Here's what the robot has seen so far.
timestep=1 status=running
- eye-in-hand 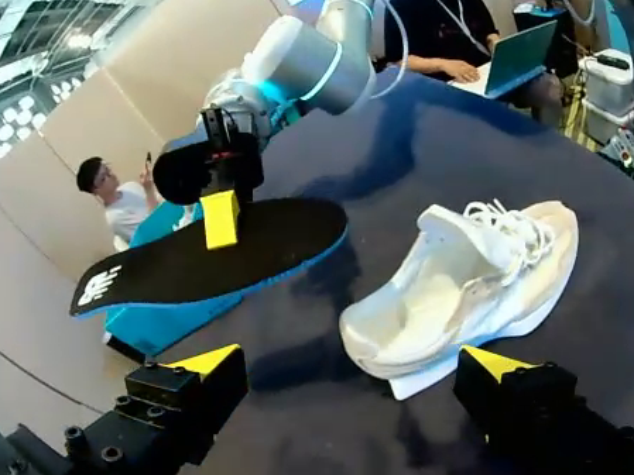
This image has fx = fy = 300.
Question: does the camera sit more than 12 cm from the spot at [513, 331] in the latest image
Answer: Yes

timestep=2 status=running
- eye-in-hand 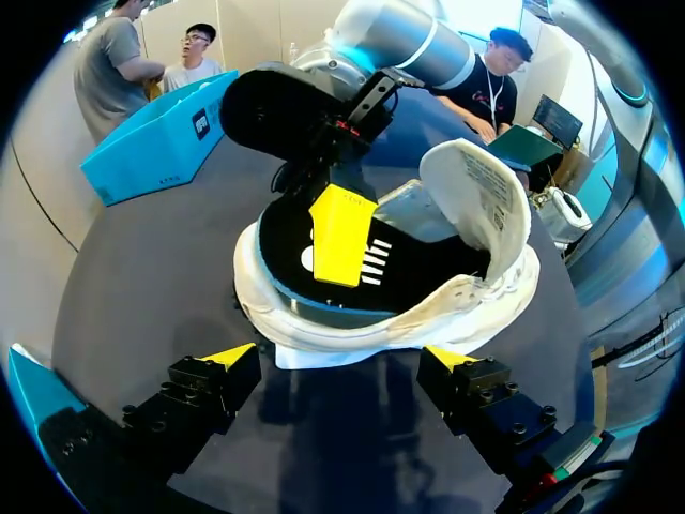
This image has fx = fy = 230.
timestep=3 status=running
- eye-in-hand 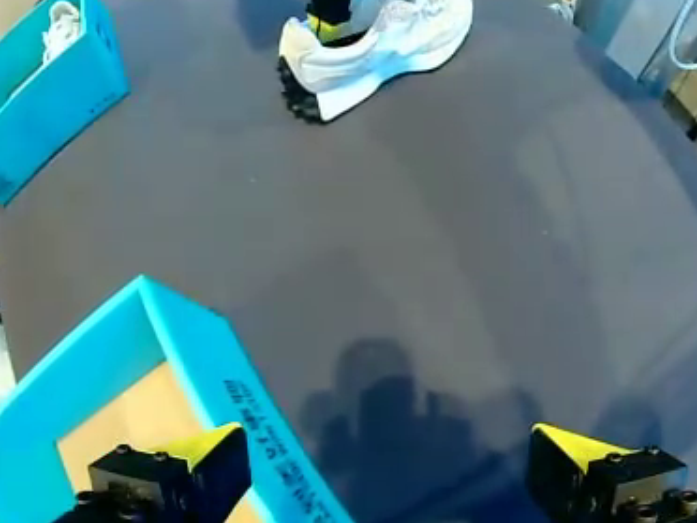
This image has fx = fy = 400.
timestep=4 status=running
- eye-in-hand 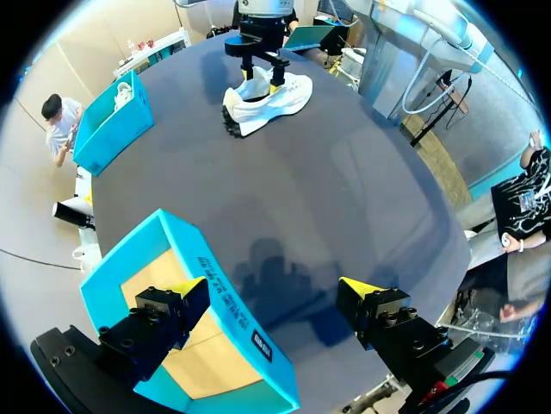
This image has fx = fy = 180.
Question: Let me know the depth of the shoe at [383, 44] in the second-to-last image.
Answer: It's roughly 38.2 cm from the lens.

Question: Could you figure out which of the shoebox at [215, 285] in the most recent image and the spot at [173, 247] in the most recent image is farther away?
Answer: My answer is the shoebox at [215, 285] in the most recent image.

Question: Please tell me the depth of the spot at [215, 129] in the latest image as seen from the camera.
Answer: Depth: 44.0 cm.

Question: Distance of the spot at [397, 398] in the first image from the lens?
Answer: 27.2 cm, roughly.

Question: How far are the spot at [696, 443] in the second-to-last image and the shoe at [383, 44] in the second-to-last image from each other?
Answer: About 56.8 cm apart.

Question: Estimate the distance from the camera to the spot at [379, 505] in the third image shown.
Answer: Roughly 30.7 cm from the viewpoint.

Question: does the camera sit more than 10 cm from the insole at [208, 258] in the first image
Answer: Yes

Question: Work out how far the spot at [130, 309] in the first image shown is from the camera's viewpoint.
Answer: 47.1 cm or so.

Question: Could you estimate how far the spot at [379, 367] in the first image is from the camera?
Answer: The spot at [379, 367] in the first image sits about 24.3 cm away.

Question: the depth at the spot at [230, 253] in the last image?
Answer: That's 35.2 cm.

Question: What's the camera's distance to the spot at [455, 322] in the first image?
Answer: Roughly 21.3 cm.

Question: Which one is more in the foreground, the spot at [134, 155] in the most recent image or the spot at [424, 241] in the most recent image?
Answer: I'd say the spot at [424, 241] in the most recent image.

